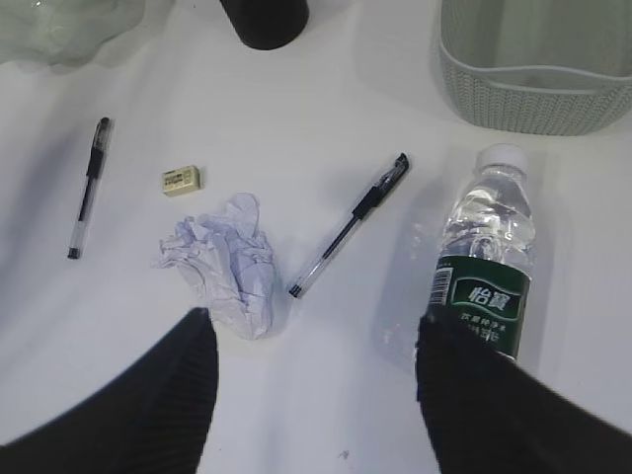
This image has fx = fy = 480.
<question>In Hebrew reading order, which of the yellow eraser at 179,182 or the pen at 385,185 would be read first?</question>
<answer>the pen</answer>
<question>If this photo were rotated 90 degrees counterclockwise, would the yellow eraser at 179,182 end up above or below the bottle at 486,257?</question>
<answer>below</answer>
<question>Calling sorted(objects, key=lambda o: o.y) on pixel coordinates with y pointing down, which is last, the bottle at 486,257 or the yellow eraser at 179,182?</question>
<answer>the bottle</answer>
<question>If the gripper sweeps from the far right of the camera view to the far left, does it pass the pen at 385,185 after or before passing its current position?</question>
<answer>before</answer>
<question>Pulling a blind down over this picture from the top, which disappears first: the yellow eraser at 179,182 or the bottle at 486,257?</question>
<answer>the yellow eraser</answer>
